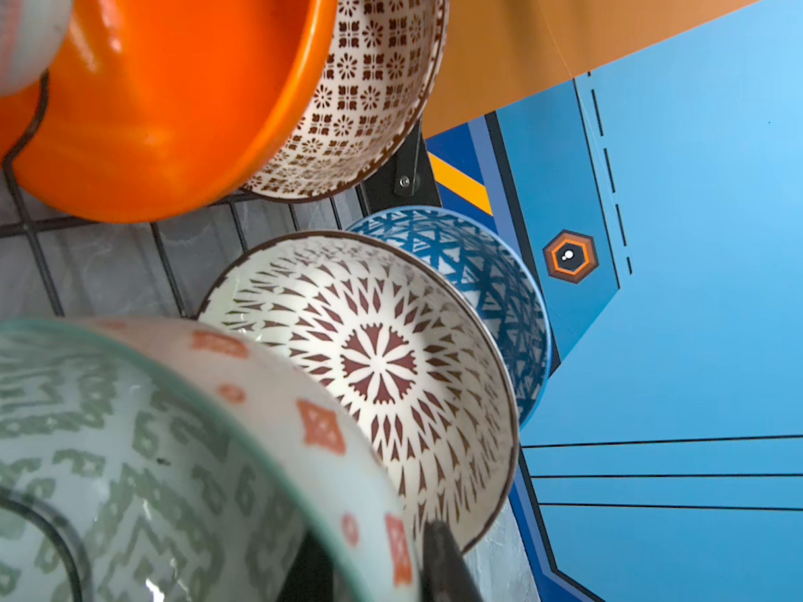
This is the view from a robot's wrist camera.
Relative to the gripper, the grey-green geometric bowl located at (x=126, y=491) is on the left.
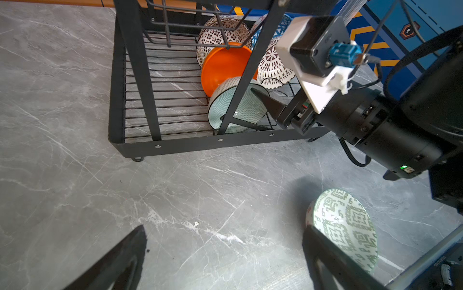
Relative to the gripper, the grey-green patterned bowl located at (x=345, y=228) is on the right.
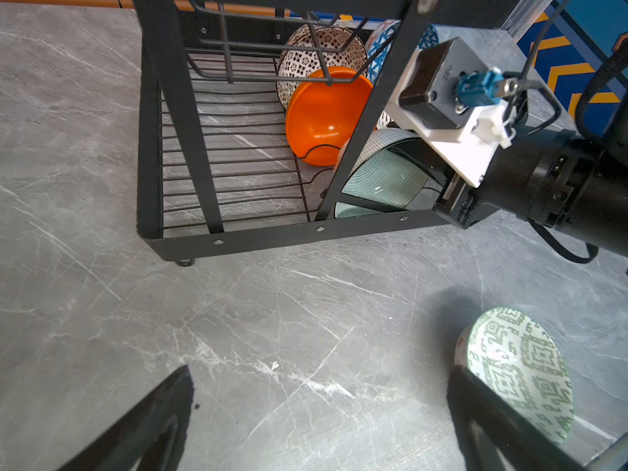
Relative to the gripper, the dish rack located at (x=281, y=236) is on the left.
